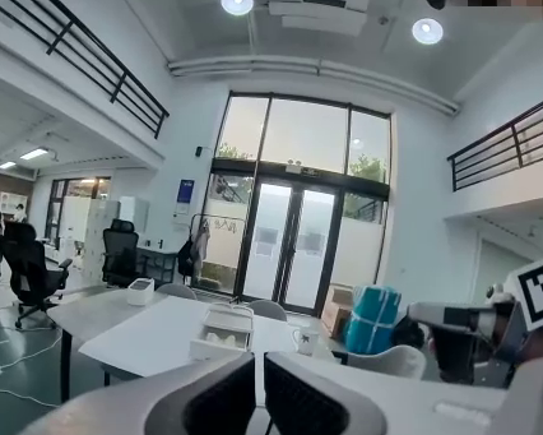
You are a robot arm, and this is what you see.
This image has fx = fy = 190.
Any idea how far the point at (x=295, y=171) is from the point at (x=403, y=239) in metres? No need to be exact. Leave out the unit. 2.3
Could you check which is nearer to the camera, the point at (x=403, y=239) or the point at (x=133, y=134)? point at (x=133, y=134)
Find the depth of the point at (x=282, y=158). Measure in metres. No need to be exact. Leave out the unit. 3.7
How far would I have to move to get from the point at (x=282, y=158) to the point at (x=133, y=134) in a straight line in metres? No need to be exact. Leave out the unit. 2.6
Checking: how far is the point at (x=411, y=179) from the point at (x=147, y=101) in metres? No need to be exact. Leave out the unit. 5.0
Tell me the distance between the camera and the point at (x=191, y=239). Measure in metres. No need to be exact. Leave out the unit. 3.2
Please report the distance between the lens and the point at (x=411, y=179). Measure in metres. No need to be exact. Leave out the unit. 3.2
